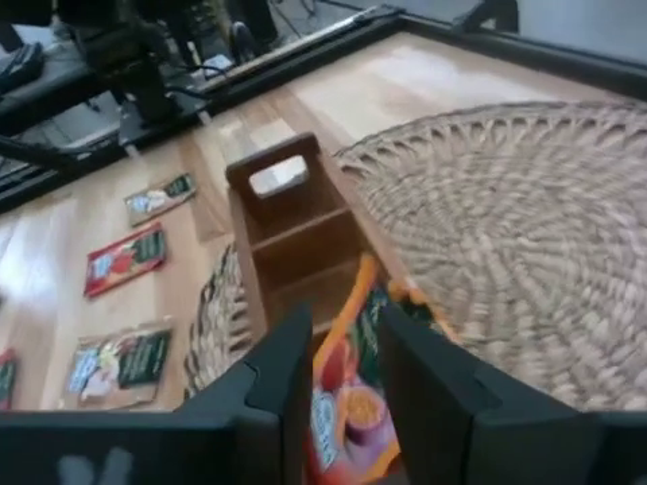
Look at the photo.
What's the camera depth reading for the surface at <85, 177>?
57 cm

Check whether the distance from the camera to the surface at <192, 299> is below 60 cm.
yes

Which is farther out, the surface at <46, 278> or the surface at <320, 406>?
the surface at <46, 278>

How far is the surface at <463, 42> to the surface at <85, 177>?
51 cm

